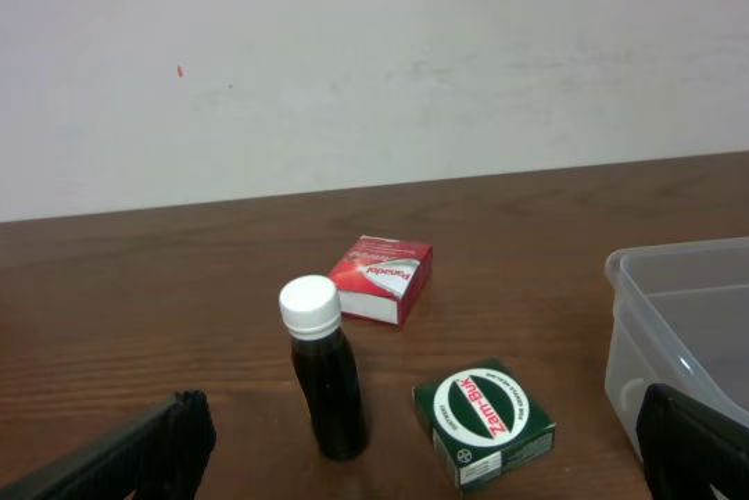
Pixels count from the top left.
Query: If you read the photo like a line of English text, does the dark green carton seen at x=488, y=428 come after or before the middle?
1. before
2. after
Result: 2
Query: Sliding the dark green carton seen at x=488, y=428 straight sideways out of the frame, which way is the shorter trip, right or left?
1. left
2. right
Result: 2
